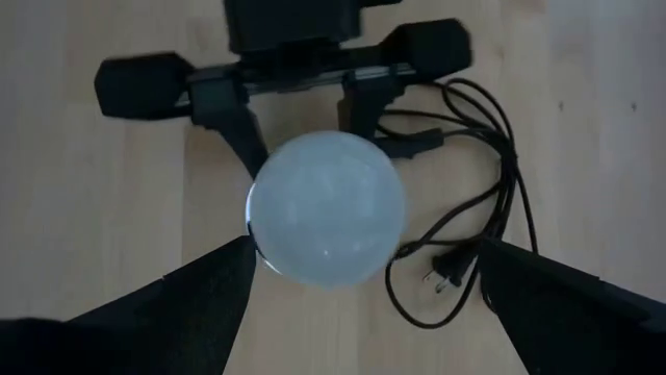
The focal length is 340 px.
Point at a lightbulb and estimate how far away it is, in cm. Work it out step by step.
Pixel: (325, 209)
Edge pixels: (256, 178), (398, 239)
Apparent span = √((398 − 256)² + (239 − 178)²) = 155 px
Real span ≈ 5.6 cm
Depth = focal length × real span / apparent span = 340 × 5.6 / 155 = 12.3 cm
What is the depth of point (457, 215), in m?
0.270
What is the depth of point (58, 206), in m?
0.240
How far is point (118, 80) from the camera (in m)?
0.151
